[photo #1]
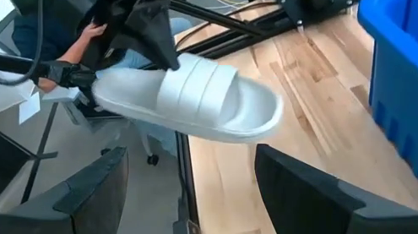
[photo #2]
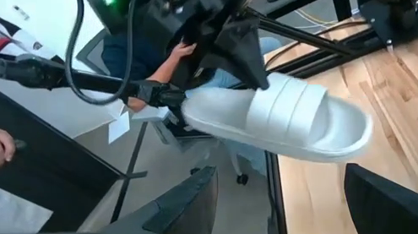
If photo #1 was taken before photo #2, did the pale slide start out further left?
yes

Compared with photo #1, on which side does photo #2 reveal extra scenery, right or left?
left

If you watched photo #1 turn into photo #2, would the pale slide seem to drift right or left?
right

